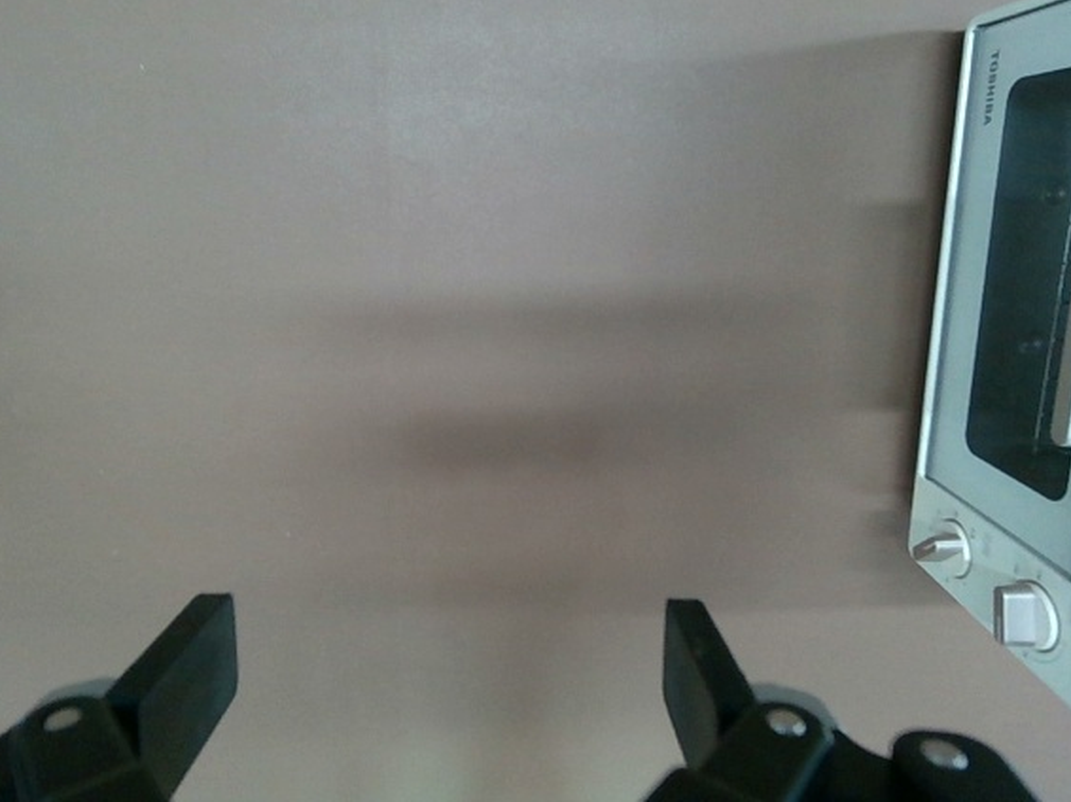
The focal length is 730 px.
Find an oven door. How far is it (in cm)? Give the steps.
Pixel: (1028, 337)
Opposite edges: (1013, 16), (1013, 534)
Size in pixels = 534 - 16 = 518 px
Physical size ≈ 29.5 cm
Depth = focal length × physical size / size in pixels = 730 × 29.5 / 518 = 41.6 cm
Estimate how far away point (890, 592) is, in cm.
56.6
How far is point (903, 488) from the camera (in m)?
0.546
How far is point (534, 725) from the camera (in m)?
0.591
